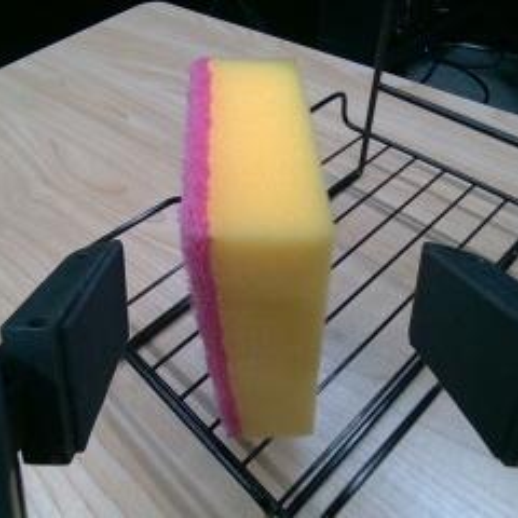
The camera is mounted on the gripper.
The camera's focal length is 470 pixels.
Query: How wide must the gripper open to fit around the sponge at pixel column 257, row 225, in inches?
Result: around 1.1 inches
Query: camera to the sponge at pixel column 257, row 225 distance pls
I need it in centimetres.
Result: around 8.7 centimetres
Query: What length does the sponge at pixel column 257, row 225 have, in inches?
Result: around 4.7 inches
